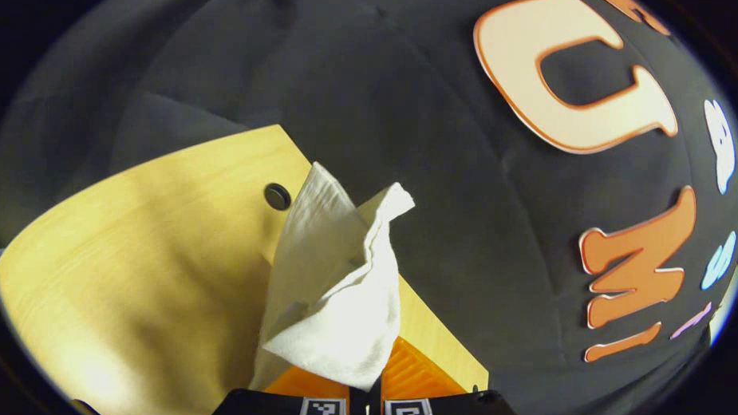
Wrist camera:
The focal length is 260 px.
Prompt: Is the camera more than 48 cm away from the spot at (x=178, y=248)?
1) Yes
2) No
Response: 2

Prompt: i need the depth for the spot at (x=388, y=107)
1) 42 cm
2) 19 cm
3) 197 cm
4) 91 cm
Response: 1

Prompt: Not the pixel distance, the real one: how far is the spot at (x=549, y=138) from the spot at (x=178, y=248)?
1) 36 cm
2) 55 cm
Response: 2

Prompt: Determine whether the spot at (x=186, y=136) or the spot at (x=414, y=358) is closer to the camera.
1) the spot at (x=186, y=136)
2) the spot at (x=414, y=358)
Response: 2

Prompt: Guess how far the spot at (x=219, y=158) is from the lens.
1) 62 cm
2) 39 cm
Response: 2

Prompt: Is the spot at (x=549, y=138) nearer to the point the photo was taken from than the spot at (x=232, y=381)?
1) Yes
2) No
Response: 2

